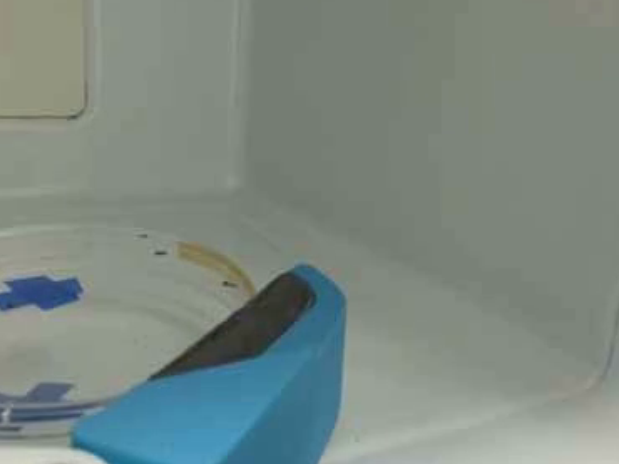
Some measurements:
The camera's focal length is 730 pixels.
further back: the spot at 363,379 or the spot at 225,156: The spot at 225,156
estimated depth of the spot at 64,161: 36.4 centimeters
the spot at 69,205 depth (from camera): 36.5 centimeters
the spot at 153,226 depth estimate: 35.6 centimeters
the spot at 603,332 camera depth: 20.9 centimeters
range the spot at 69,205 to the spot at 225,156: 8.6 centimeters
line length the spot at 64,161 to the spot at 221,14: 11.0 centimeters
